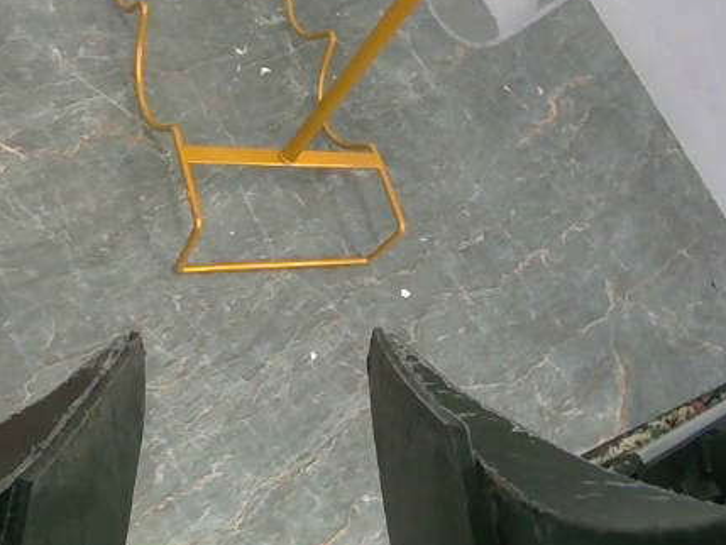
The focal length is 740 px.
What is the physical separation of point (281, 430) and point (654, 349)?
37.3cm

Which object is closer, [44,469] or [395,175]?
[44,469]

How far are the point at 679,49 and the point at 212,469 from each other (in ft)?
2.45

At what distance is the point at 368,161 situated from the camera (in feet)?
1.67

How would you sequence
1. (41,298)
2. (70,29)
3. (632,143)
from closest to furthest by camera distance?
1. (41,298)
2. (70,29)
3. (632,143)

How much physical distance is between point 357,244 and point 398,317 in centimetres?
6.0

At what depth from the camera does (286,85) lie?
56.9cm

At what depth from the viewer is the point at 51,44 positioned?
0.47 metres

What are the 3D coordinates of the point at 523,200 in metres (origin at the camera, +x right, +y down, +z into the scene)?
(0.136, -0.063, 0.660)

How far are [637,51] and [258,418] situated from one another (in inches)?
28.09

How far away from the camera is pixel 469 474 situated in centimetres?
8.3

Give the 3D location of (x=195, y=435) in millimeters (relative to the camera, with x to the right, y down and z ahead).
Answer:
(-96, 92, 406)

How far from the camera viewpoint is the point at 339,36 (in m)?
0.63

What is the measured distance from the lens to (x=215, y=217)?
0.48 m

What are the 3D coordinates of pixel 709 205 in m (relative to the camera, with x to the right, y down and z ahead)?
(0.361, -0.071, 0.824)

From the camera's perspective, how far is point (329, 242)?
20.53 inches

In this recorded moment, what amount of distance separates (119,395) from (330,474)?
1.132 feet

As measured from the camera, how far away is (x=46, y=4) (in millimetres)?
479

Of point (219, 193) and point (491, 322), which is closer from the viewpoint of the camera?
point (219, 193)

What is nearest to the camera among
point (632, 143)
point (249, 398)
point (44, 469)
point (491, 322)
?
point (44, 469)

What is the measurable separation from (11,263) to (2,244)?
0.040 feet

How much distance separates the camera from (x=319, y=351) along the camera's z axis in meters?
0.48

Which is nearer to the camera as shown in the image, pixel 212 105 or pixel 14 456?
pixel 14 456
